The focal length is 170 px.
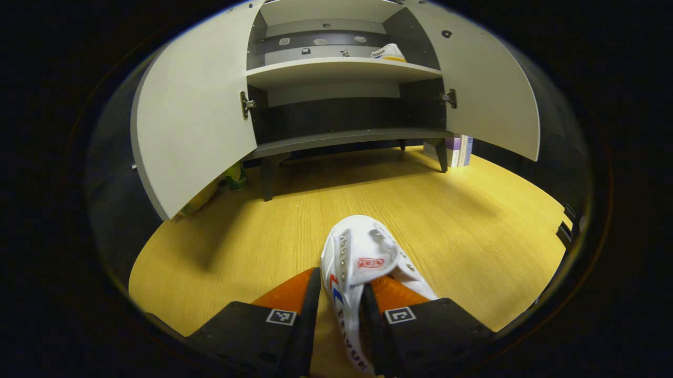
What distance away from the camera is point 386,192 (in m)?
0.344

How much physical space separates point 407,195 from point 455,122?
240 mm

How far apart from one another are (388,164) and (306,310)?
1.578 feet

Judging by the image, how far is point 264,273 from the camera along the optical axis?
0.604 ft

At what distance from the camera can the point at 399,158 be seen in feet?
1.764

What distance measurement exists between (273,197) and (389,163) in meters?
0.357

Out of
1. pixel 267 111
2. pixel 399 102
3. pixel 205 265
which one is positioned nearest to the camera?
pixel 205 265

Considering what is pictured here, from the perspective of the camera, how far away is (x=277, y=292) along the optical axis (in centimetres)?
9.4

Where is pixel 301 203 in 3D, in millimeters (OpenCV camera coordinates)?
(-72, 31, 339)

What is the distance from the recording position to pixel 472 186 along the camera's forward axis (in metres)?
0.321

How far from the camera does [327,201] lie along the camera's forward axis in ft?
1.100

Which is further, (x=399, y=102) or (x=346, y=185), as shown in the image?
(x=399, y=102)

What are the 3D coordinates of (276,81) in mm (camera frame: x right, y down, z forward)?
(-154, -320, 327)

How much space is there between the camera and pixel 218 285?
15.3 centimetres

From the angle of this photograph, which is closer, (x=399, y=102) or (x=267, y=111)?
(x=267, y=111)

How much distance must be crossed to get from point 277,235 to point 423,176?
375mm

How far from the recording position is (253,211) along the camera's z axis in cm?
32.8

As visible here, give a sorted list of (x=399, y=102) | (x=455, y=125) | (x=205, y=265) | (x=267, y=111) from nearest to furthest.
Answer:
(x=205, y=265)
(x=455, y=125)
(x=267, y=111)
(x=399, y=102)

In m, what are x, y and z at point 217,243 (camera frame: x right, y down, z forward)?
(-0.213, 0.109, 0.235)

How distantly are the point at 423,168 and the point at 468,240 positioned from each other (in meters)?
0.304

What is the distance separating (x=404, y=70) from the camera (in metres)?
0.283

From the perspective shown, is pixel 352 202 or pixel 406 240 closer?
pixel 406 240

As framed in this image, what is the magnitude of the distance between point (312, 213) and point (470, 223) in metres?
0.292
